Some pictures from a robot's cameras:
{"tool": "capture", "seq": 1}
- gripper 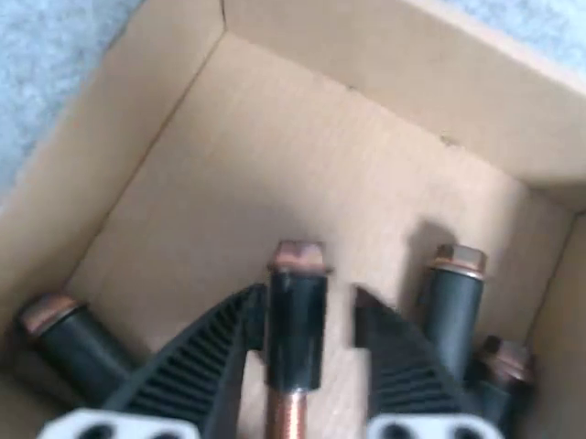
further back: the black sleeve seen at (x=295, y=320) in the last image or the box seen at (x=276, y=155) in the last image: the box
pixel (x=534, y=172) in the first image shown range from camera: 14.4 cm
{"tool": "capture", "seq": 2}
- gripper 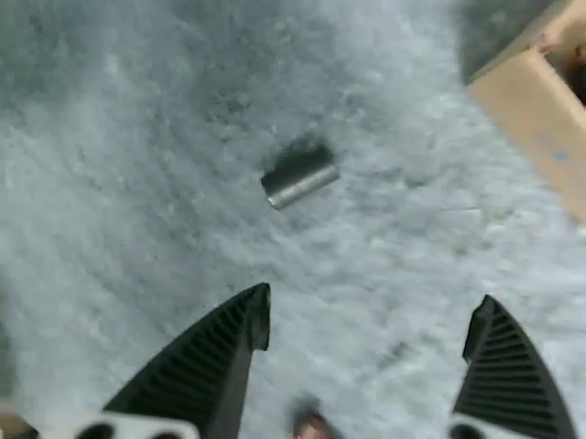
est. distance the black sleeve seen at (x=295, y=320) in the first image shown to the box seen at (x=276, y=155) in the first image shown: 6.3 cm
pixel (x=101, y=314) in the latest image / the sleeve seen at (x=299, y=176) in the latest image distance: 12.2 cm
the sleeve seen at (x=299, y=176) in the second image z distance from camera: 19.0 cm
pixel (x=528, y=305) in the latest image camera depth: 20.7 cm
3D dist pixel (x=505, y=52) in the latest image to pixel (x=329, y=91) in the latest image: 7.9 cm
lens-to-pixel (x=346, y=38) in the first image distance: 13.1 cm
